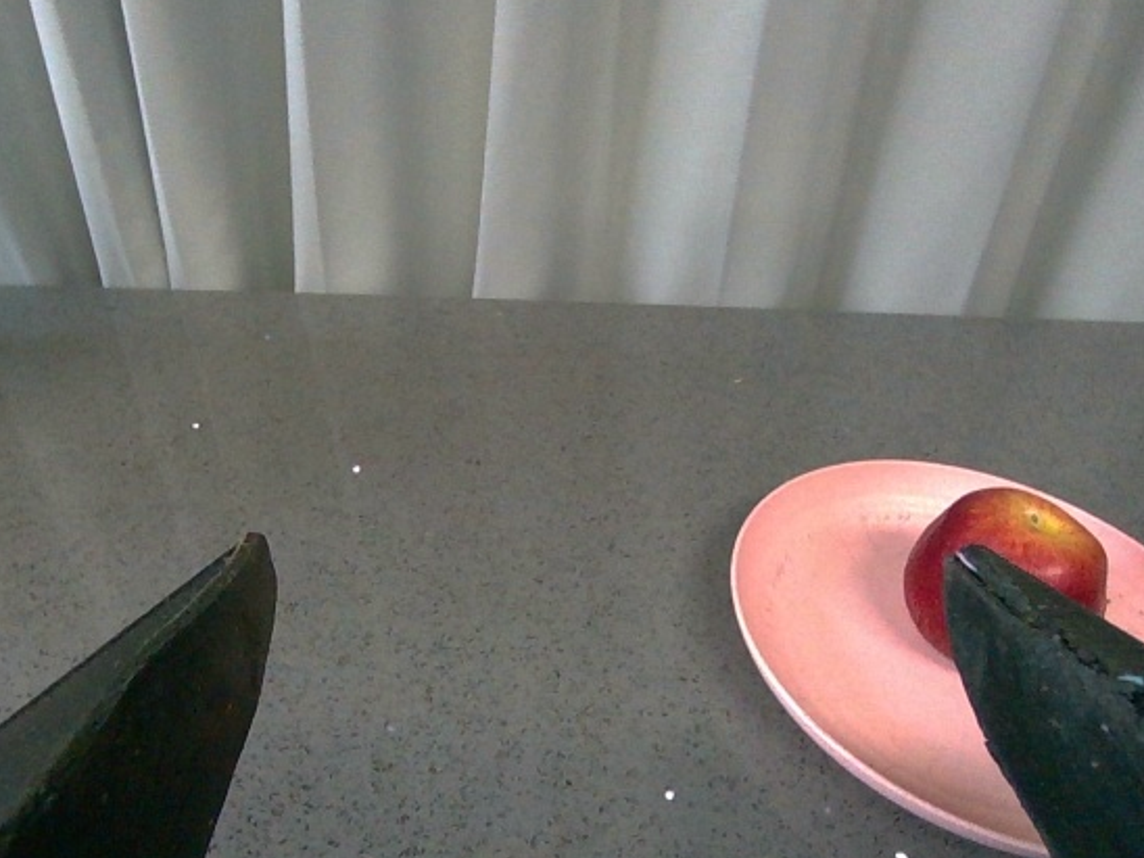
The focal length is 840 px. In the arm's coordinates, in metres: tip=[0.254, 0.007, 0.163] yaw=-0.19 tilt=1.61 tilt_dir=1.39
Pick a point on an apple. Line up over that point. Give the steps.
Apple: at (1019, 527)
Going straight down, the gripper lands: below the image
Error right in the image ≈ 0.207 m
Error up in the image ≈ 0.208 m
Image right, in the arm's axes = (cos(yaw), sin(yaw)) = (cos(-0.19), sin(-0.19)) = (0.982, -0.189)
Image up, in the arm's axes = (-sin(yaw), cos(yaw)) = (0.189, 0.982)
Move = error right · image right + error up · image up = 0.207 · (0.982, -0.189) + 0.208 · (0.189, 0.982) = (0.243, 0.165) m
Target = tip + move = (0.254, 0.007) + (0.243, 0.165) = (0.497, 0.172) m
Length of the move = √(0.243² + 0.165²) = 0.294 m
Already lined up (within 0.02 m)? 0.294 ≥ 0.02, so no
